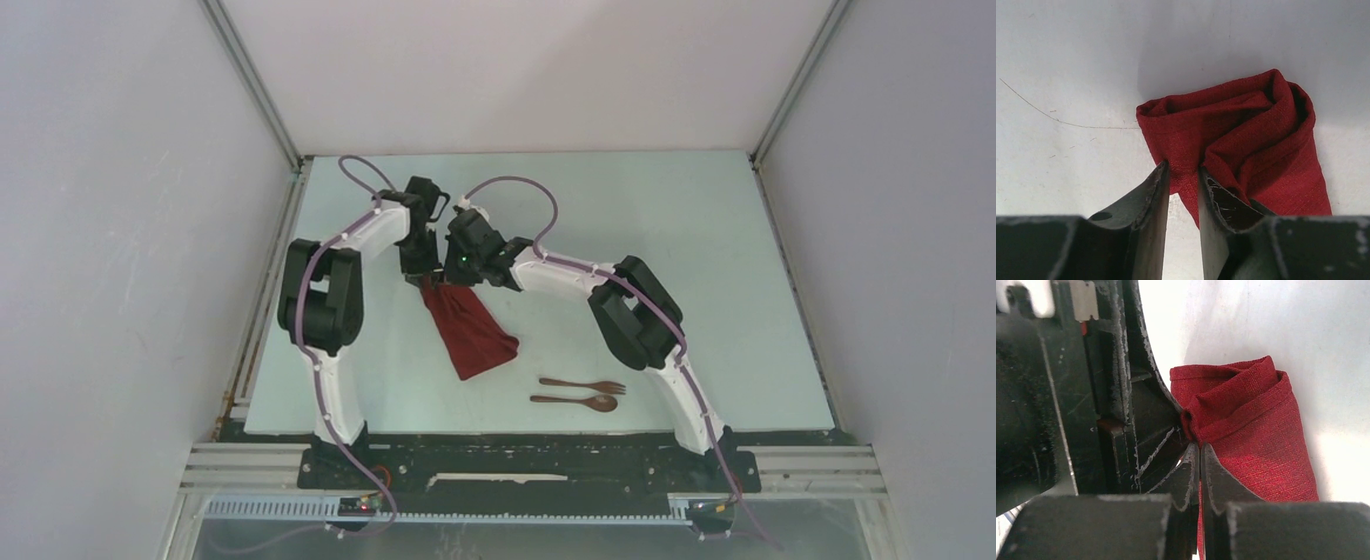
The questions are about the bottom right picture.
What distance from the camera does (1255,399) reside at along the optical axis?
14.0cm

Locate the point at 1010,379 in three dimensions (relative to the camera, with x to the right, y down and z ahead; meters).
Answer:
(-0.047, -0.011, 0.073)

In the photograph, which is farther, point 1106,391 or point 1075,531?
point 1106,391

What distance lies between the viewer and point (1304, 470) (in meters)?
0.14

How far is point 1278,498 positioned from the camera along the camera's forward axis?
14.6cm

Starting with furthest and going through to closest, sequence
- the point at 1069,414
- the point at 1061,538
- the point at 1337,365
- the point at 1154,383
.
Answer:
the point at 1337,365 > the point at 1154,383 > the point at 1069,414 > the point at 1061,538

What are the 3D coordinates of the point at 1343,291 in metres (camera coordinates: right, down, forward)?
(0.087, -0.070, 0.129)

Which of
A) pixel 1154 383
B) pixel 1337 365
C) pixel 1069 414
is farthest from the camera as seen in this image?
pixel 1337 365

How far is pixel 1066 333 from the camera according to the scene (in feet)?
0.21

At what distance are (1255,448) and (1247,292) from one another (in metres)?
0.10

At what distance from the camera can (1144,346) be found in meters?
0.09

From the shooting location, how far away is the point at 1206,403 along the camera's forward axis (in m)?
0.15

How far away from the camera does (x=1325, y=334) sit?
0.453 ft

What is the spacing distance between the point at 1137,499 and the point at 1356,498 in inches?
6.29

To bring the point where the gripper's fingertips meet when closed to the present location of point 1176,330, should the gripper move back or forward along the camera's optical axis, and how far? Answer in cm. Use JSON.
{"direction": "forward", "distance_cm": 5.2}

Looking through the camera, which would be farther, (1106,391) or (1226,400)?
(1226,400)

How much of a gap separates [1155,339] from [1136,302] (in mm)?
138

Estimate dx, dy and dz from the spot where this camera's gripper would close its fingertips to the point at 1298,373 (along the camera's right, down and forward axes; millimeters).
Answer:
(61, -46, 2)

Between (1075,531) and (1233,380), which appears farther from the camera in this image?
(1233,380)

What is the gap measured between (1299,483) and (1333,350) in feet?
0.26

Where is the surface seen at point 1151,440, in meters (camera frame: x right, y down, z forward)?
(-0.015, 0.010, 0.124)

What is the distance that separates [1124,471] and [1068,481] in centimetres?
2.1

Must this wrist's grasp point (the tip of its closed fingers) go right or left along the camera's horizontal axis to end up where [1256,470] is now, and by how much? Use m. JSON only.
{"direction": "right", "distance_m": 0.033}

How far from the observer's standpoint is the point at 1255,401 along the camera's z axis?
0.14 m

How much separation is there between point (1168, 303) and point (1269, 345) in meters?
0.09

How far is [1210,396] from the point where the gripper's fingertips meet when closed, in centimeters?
3.1

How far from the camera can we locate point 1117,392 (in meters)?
0.09
